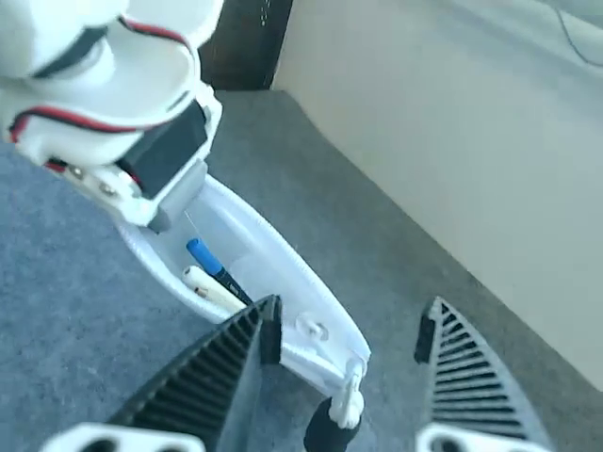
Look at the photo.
How far from the camera would you say the spot at (227, 351) is in millimeters? Leave out the unit. 102
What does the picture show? A black ribbed gripper and a white robot arm with red and black wires are near a white tray of pens on a grey surface, beside a pale wall.
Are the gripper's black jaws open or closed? The jaws are open.
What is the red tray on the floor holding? The tray is white; it holds pens or markers.
What distance is the spot at (154, 393) from the camera at in millimeters? Leave out the unit. 84
Estimate the camera's range to the pale wall at (470, 141). Use millimeters. Leave out the unit. 447
